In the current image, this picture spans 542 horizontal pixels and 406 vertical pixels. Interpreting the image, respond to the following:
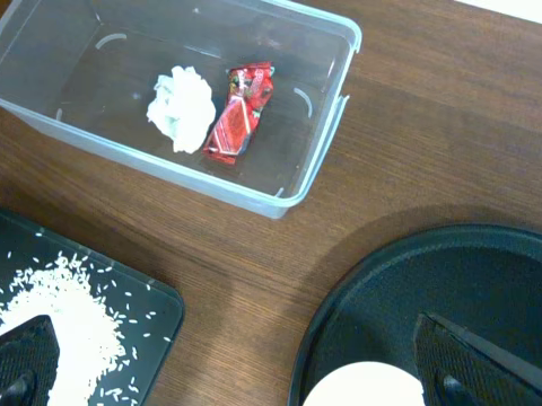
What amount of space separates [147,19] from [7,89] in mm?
177

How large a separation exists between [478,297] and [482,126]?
0.618ft

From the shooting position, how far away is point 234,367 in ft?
1.110

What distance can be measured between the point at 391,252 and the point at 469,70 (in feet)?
0.803

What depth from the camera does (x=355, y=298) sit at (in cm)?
35.9

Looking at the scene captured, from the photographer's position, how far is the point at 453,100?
0.435m

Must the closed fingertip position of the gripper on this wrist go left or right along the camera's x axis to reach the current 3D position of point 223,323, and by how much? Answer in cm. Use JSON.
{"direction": "left", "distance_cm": 3.7}

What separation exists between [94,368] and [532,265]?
0.433 metres

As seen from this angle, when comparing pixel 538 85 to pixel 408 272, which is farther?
pixel 538 85

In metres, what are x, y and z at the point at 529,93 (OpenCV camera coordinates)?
(0.292, -0.125, 0.443)

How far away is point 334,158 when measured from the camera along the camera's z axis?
15.97 inches

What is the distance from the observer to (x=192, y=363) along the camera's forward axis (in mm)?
337

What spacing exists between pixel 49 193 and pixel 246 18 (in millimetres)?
280

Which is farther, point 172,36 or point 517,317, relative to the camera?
point 172,36

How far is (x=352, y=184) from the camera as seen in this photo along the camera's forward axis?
1.307 feet

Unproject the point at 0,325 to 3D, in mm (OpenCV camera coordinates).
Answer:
(-262, 119, 329)

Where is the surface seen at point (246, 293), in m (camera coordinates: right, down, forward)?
(-0.025, 0.089, 0.358)

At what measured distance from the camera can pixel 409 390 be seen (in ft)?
0.982

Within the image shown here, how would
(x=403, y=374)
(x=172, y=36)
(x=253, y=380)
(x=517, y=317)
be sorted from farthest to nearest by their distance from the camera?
(x=172, y=36) > (x=517, y=317) > (x=253, y=380) > (x=403, y=374)

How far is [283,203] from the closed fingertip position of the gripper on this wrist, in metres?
0.191

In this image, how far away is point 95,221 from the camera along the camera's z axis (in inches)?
14.54

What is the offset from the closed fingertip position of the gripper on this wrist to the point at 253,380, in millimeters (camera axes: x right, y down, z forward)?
(-7, 130, 242)

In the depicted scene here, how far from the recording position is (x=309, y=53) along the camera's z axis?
1.275 ft

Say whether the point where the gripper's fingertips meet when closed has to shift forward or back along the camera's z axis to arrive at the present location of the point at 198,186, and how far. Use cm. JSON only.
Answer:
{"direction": "forward", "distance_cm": 25.5}

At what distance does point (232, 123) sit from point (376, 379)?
0.872 ft

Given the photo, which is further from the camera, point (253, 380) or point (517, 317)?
point (517, 317)

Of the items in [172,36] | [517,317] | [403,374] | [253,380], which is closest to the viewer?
[403,374]
